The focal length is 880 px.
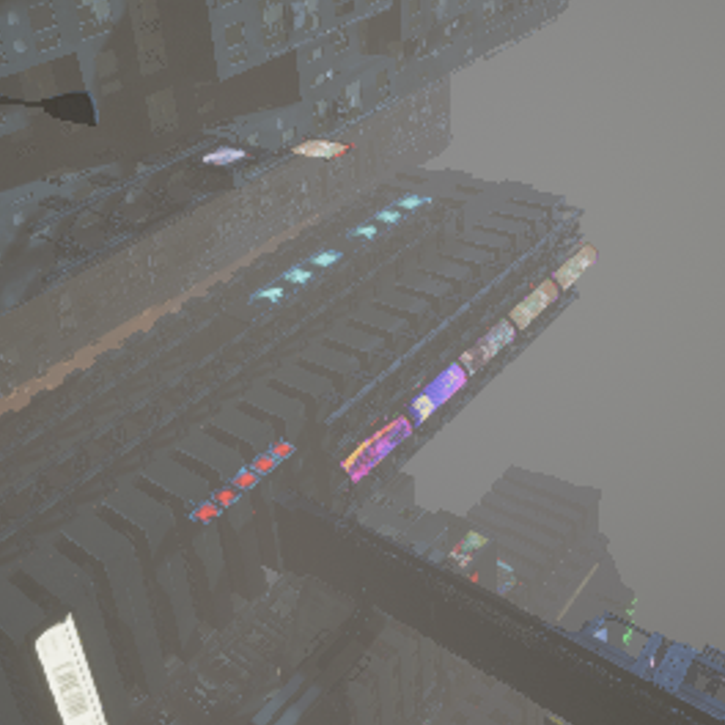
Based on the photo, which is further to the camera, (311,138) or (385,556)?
(385,556)

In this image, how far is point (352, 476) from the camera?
62.1m

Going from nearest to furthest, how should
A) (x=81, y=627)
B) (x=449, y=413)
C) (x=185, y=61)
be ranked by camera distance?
(x=185, y=61)
(x=81, y=627)
(x=449, y=413)

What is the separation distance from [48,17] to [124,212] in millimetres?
10747

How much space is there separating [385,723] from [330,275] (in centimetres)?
3944

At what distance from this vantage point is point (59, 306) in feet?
234

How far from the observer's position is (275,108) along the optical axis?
4785cm

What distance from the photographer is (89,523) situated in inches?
1978

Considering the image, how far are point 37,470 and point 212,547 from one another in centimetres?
1198

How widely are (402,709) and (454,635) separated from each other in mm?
32746

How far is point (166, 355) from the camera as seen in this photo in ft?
210

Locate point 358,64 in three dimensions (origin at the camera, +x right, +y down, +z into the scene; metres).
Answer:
(-0.41, -18.58, 53.48)

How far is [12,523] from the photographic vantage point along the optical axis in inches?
1986

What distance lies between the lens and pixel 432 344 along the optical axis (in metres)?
68.7

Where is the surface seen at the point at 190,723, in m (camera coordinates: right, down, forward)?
(-12.84, 25.97, 65.41)

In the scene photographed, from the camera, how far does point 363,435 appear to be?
216 feet

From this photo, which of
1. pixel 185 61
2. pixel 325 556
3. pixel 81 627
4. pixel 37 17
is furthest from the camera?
pixel 325 556

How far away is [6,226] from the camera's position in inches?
1532

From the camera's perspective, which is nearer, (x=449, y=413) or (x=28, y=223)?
(x=28, y=223)

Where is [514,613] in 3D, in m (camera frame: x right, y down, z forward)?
(7.66, 13.05, 49.61)

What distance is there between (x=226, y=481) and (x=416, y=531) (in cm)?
3039

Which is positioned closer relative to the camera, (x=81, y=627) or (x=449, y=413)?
(x=81, y=627)

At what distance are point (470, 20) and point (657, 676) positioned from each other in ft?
149
